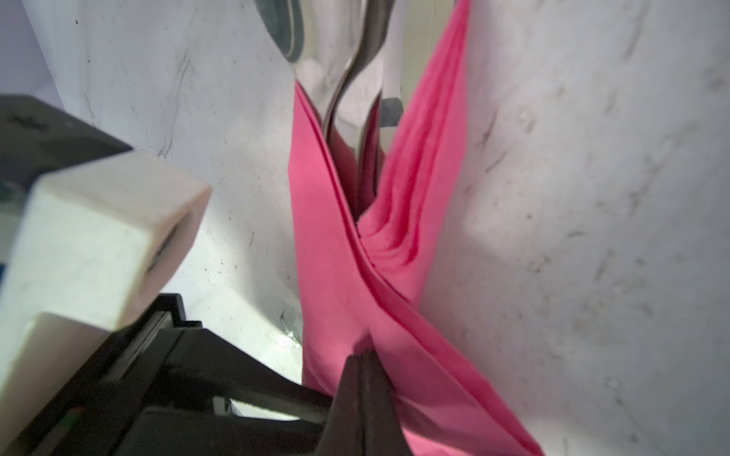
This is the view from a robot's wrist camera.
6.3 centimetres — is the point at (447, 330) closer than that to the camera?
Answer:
nope
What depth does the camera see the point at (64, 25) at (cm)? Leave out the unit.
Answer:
25.4
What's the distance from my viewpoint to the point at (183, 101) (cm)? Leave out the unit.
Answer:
14.8
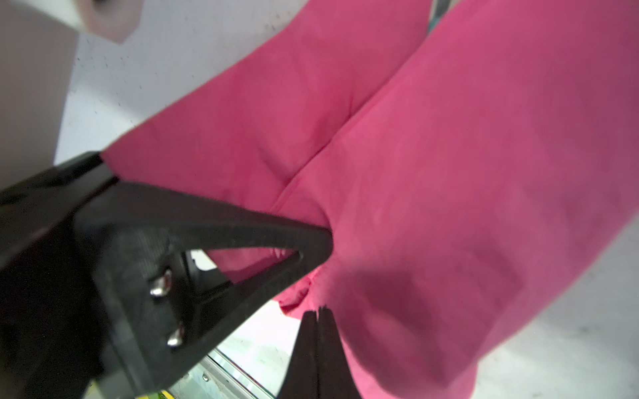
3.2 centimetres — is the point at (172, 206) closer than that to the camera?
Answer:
nope
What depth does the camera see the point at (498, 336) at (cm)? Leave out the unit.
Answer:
7.9
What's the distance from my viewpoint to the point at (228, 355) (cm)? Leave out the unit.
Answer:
22.3
